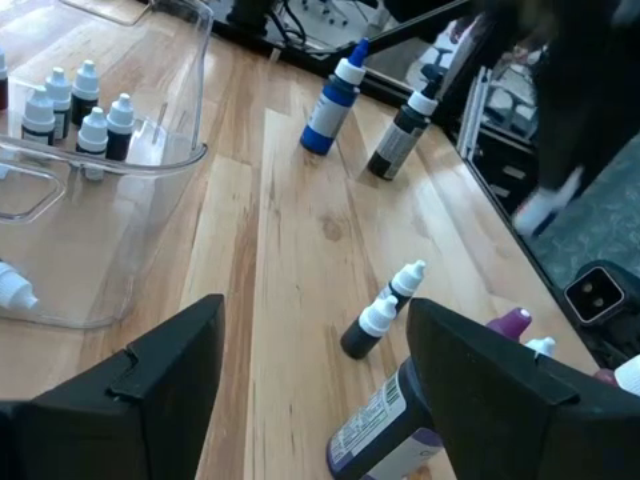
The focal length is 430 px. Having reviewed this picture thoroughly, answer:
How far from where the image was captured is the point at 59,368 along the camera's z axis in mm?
184

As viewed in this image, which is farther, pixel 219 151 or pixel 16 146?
pixel 219 151

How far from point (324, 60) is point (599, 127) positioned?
0.519 m

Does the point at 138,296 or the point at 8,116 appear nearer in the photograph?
the point at 138,296

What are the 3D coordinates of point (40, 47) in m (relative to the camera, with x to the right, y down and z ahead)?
(-0.267, -0.184, 0.391)

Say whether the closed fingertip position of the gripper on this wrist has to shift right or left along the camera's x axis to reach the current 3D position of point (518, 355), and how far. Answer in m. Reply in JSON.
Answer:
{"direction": "right", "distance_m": 0.032}

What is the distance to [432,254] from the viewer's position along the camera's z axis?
41.3cm

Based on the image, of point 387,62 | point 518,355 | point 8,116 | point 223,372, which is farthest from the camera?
point 387,62

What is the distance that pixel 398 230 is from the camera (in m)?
0.420

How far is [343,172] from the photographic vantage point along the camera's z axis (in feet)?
1.529

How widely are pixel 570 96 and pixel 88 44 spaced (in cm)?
44.5

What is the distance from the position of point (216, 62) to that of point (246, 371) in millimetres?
457

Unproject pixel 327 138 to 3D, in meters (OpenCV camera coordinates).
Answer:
(0.007, -0.108, 0.462)

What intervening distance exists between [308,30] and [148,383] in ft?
2.583

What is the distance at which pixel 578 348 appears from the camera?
0.397 metres

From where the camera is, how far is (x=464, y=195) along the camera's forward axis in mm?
567

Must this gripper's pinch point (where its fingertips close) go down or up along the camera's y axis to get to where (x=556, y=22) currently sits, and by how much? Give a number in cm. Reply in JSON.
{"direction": "up", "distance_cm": 13.7}

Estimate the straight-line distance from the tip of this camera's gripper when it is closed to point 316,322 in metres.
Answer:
0.172

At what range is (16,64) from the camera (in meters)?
0.352

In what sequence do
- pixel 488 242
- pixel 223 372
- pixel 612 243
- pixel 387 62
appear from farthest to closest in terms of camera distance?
1. pixel 612 243
2. pixel 387 62
3. pixel 488 242
4. pixel 223 372

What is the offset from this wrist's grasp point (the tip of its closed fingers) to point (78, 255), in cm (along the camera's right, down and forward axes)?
(-10.5, -1.4, 6.7)

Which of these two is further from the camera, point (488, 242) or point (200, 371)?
point (488, 242)

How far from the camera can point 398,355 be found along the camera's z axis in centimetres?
29.0

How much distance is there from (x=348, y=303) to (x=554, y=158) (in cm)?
16.0

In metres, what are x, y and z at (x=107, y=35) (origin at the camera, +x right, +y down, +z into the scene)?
(-0.244, -0.235, 0.476)

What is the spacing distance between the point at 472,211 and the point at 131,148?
15.51 inches

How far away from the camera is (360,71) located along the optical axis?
17.00 inches
